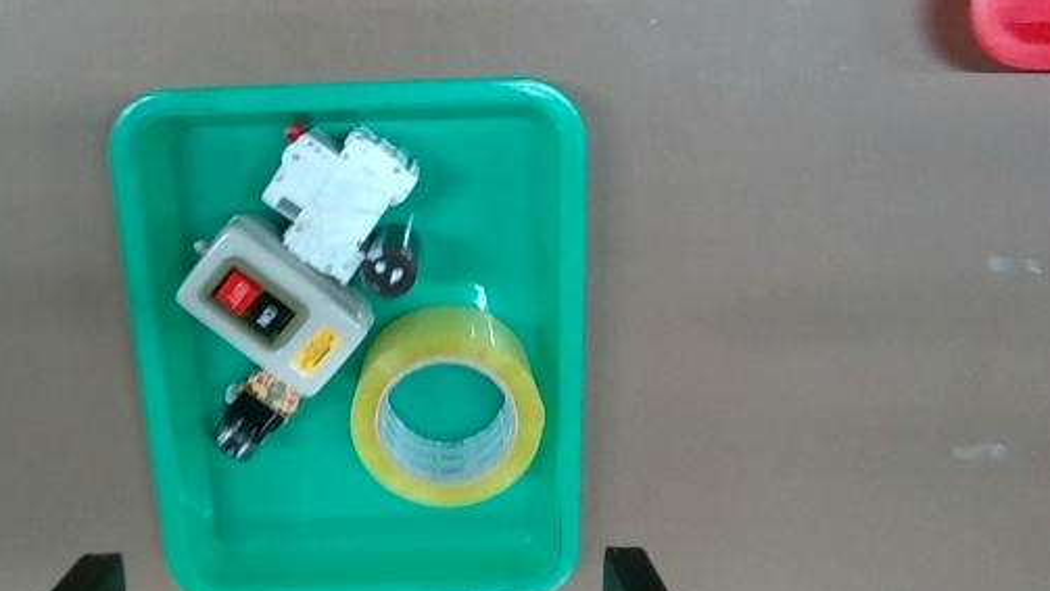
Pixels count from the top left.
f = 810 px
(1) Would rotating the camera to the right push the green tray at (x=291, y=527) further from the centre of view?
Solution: Yes.
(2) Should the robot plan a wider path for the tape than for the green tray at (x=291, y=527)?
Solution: No.
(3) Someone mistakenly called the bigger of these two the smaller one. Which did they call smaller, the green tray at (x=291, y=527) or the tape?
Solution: The green tray.
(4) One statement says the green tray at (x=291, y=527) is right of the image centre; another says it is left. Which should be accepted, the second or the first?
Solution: The second.
